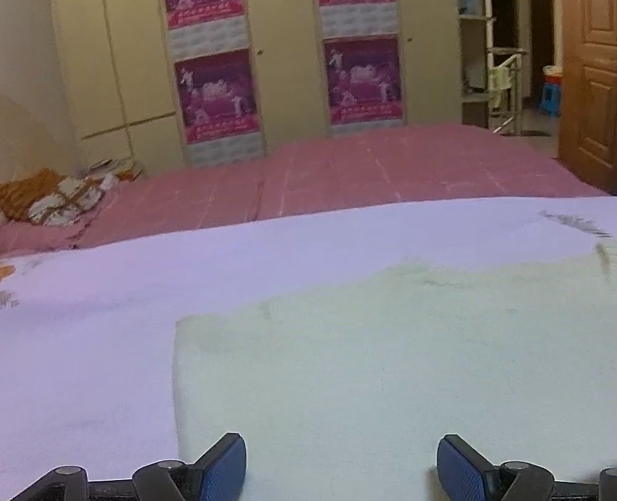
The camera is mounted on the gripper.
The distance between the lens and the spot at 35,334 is 0.27 metres.
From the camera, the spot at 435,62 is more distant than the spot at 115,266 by 1.96 metres.
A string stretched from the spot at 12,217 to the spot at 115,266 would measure 1.43 metres.
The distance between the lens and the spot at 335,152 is 1.67 metres.
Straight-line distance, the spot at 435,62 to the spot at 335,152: 1.08 metres.
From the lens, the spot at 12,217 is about 1.43 metres away.
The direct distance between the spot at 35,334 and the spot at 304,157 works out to 1.43 metres.
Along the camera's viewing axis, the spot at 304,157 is 1.64 metres out.
